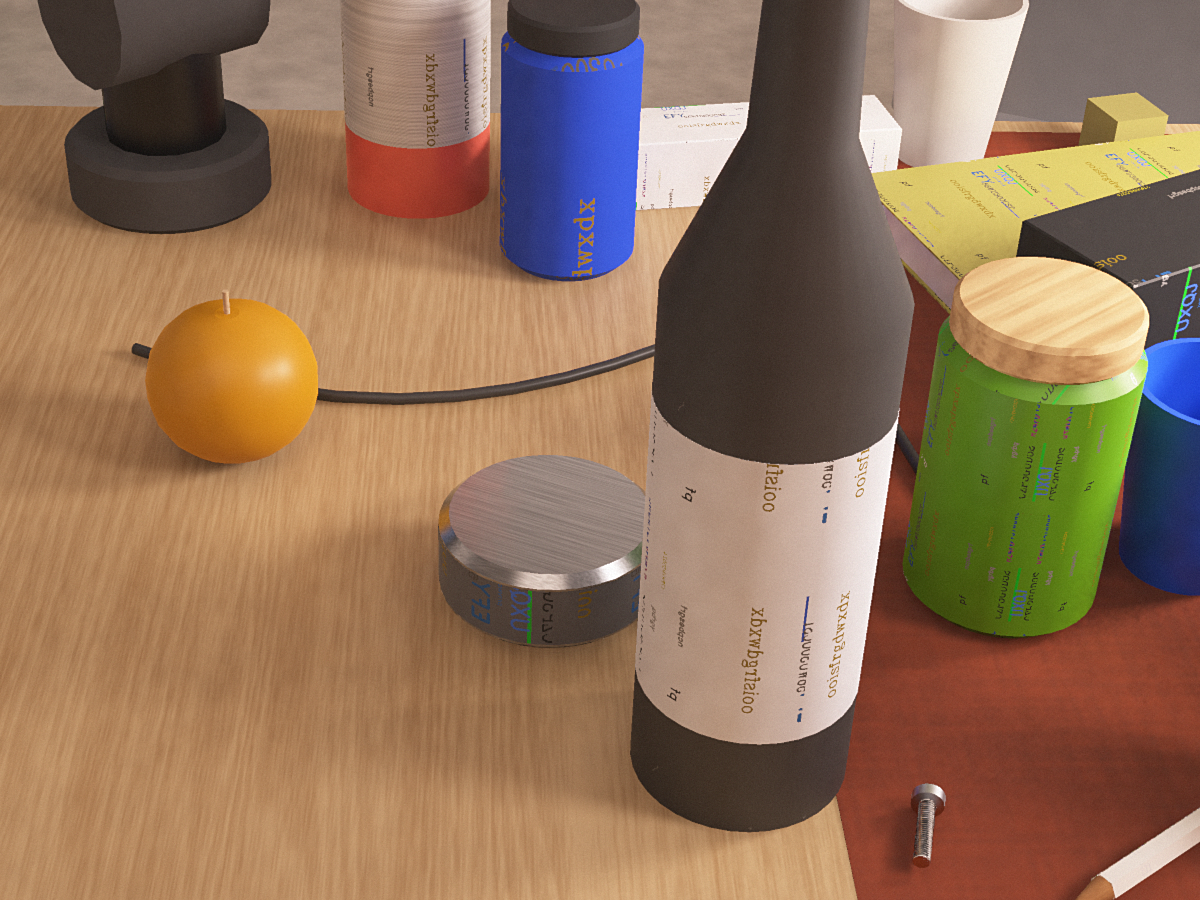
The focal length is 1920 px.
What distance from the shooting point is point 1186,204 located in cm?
83.2

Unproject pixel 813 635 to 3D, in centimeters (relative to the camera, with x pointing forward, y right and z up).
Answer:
(59.9, 6.7, -5.8)

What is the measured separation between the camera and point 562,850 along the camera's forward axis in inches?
24.97

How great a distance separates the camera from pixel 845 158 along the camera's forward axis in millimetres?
532

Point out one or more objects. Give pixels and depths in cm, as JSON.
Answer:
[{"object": "cup", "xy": [951, 74], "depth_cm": 102.6}, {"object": "can", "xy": [543, 550], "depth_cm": 71.1}]

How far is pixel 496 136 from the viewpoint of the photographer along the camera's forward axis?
1085mm

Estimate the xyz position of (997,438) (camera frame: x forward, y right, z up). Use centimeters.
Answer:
(68.0, 14.1, 0.4)

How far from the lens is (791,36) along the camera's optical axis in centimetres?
51.1

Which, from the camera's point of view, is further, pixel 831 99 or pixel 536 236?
pixel 536 236

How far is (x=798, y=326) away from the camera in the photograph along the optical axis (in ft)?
1.76

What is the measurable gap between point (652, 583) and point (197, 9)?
0.46 m

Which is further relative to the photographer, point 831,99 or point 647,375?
point 647,375

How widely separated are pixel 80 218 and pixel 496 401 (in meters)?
0.27

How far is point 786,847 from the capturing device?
63.9 centimetres

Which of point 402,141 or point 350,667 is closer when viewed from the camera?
point 350,667

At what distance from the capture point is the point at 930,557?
0.73 meters

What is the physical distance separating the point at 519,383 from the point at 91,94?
215.4 centimetres

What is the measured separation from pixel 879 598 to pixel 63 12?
49.7 cm
